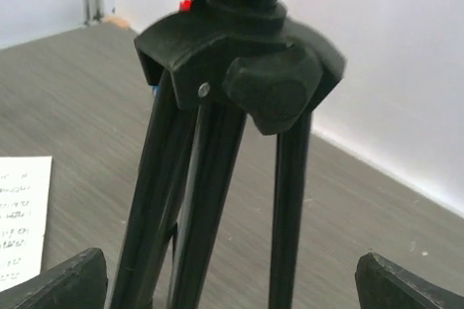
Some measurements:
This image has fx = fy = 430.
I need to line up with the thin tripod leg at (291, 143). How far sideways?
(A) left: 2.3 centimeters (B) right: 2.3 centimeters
B
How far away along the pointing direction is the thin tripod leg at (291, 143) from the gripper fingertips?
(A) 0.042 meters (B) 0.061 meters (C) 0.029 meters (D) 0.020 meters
A
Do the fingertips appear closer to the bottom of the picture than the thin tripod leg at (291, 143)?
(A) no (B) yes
B
